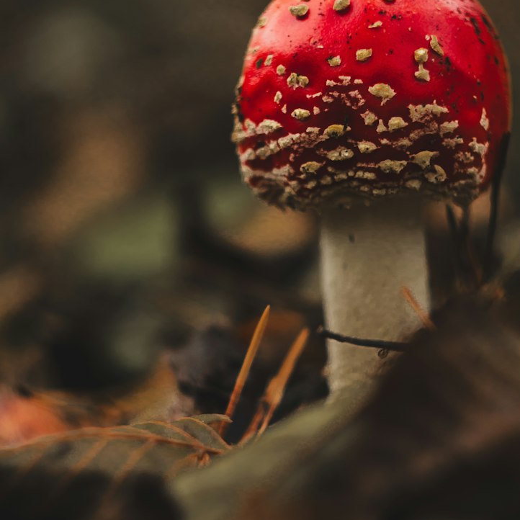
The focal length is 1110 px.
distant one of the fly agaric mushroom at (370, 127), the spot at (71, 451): fly agaric mushroom at (370, 127)
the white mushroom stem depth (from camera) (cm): 23.9
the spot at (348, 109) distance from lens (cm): 21.6
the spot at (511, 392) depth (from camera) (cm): 14.8
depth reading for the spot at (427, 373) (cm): 14.7
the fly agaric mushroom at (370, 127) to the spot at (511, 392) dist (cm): 8.3
